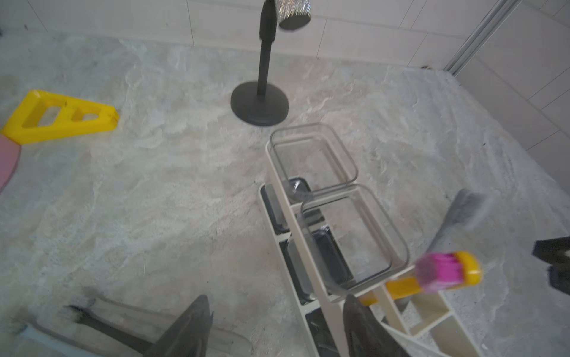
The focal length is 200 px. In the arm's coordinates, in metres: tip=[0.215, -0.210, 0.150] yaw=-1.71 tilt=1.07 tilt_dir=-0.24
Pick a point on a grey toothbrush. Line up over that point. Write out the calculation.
Grey toothbrush: pixel (457, 215)
Spot straight below the gripper: (253, 316)
Gap right in the picture ≈ 0.114 m
Gap up in the picture ≈ 0.045 m
Picture right, in the arm's axes = (cos(yaw), sin(yaw)) = (cos(-1.71), sin(-1.71)) = (-0.139, -0.990)
Picture up, in the arm's axes = (-sin(yaw), cos(yaw)) = (0.990, -0.139)
Move = gap right × picture right + gap up × picture up = 0.114 × (-0.139, -0.990) + 0.045 × (0.990, -0.139) = (0.029, -0.119) m
Goal = tip + move = (0.215, -0.210) + (0.029, -0.119) = (0.244, -0.329) m
Distance to move = √(0.029² + (-0.119)²) = 0.122 m
Lined up to begin with (within 0.02 m)? 0.122 ≥ 0.02, so no
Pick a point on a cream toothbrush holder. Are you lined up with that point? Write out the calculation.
Cream toothbrush holder: pixel (297, 235)
Spot straight below the gripper: (253, 316)
Gap right in the picture ≈ 0.027 m
Gap up in the picture ≈ 0.052 m
Picture right, in the arm's axes = (cos(yaw), sin(yaw)) = (cos(-1.71), sin(-1.71)) = (-0.139, -0.990)
Picture up, in the arm's axes = (-sin(yaw), cos(yaw)) = (0.990, -0.139)
Move = gap right × picture right + gap up × picture up = 0.027 × (-0.139, -0.990) + 0.052 × (0.990, -0.139) = (0.048, -0.034) m
Goal = tip + move = (0.215, -0.210) + (0.048, -0.034) = (0.263, -0.244) m
Distance to move = √(0.048² + (-0.034)²) = 0.059 m
Lined up (within 0.02 m)? 0.059 ≥ 0.02, so no
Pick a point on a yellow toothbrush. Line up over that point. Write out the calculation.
Yellow toothbrush: pixel (401, 285)
Spot straight below the gripper: (253, 316)
Gap right in the picture ≈ 0.090 m
Gap up in the picture ≈ 0.013 m
Picture right, in the arm's axes = (cos(yaw), sin(yaw)) = (cos(-1.71), sin(-1.71)) = (-0.139, -0.990)
Picture up, in the arm's axes = (-sin(yaw), cos(yaw)) = (0.990, -0.139)
Move = gap right × picture right + gap up × picture up = 0.090 × (-0.139, -0.990) + 0.013 × (0.990, -0.139) = (0.000, -0.091) m
Goal = tip + move = (0.215, -0.210) + (0.000, -0.091) = (0.215, -0.301) m
Distance to move = √(0.000² + (-0.091)²) = 0.091 m
Lined up to begin with (within 0.02 m)? 0.091 ≥ 0.02, so no
